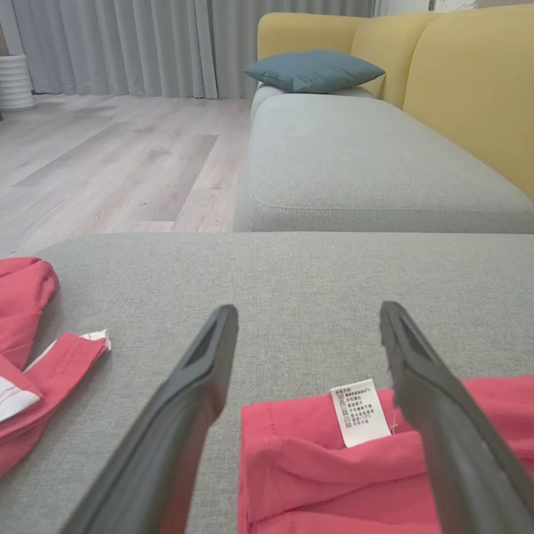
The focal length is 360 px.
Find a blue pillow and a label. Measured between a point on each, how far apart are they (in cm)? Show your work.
Blue pillow: at (314, 70), depth ≈ 152.4 cm
Label: at (360, 412), depth ≈ 20.0 cm
Gap in the image plane ≈ 97.4 cm
Depth gap = 152.4 - 20.0 = 132.4 cm
Total distance = sqrt(gap in the image plane^2 + depth gap^2) = sqrt(97.4^2 + 132.4^2) = 164.4 cm
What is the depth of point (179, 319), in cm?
29.4
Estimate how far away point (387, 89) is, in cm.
165.2
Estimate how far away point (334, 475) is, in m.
0.176
